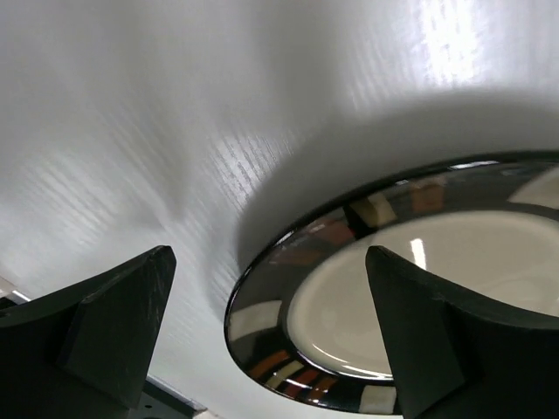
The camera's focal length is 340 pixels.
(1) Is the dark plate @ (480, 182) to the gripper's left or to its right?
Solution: Right for the dark plate @ (480, 182).
